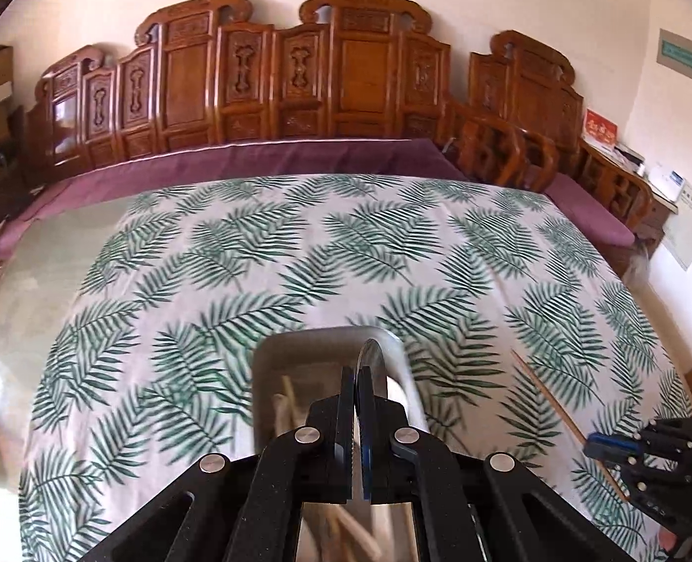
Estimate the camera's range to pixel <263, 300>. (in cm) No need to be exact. About 34 cm.
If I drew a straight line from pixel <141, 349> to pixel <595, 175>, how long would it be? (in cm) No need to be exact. About 173 cm.
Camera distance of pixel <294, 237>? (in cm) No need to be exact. About 43 cm.
